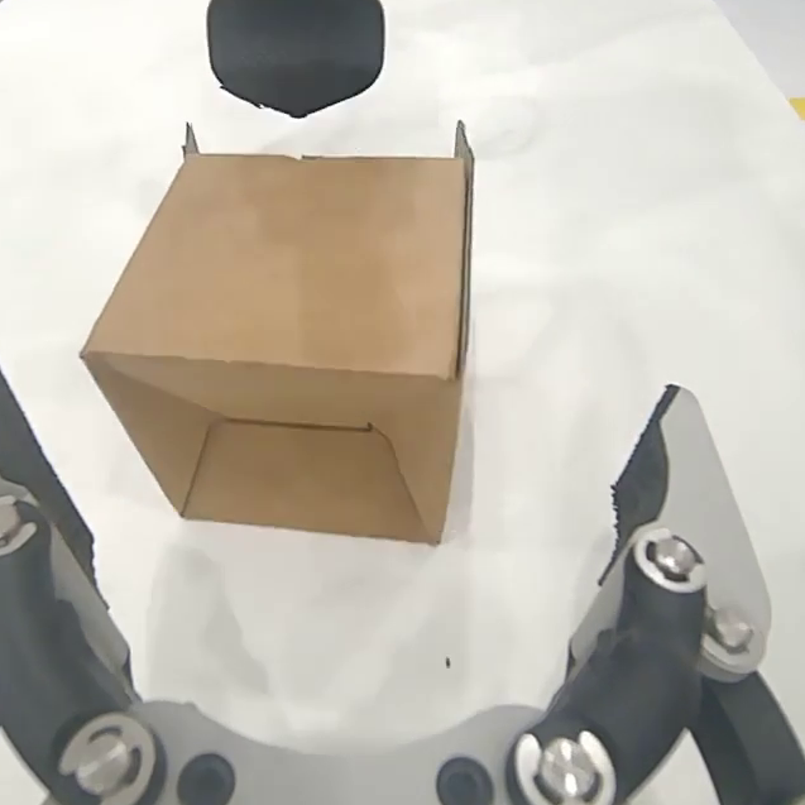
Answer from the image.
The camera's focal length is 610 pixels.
**Could you tell me the width of the carton? Roughly is fine. Answer in a sentence.**
The carton is approximately 8 cm in width.

**The carton — depth? Roughly is fine. Answer in a sentence.**
The photo places the carton at a depth of 14 cm.

